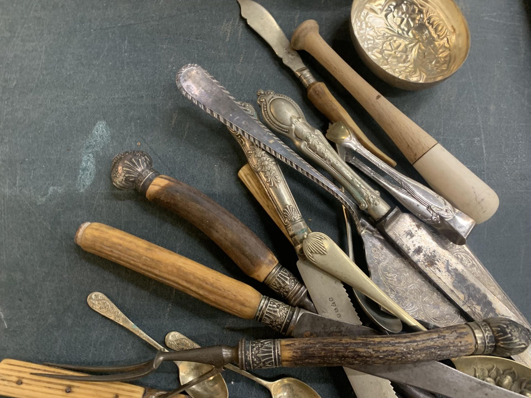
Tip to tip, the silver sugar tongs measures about 10.0 cm.
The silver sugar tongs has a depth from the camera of 27.7 cm.
